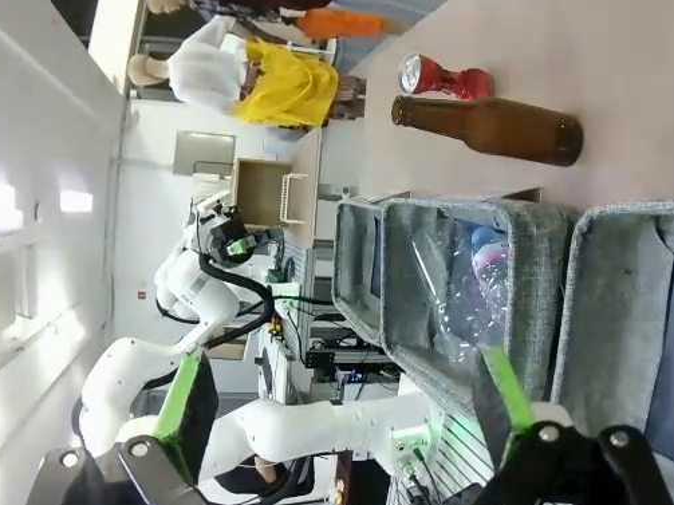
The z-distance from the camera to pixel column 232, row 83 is 2.39 m.
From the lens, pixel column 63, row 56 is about 3.38 m away.
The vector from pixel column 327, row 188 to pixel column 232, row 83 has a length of 0.75 m.
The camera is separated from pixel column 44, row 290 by 3.31 m.
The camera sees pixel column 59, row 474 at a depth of 0.08 m.
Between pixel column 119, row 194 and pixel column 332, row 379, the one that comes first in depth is pixel column 332, row 379.
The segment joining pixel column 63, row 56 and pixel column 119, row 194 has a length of 2.60 m.
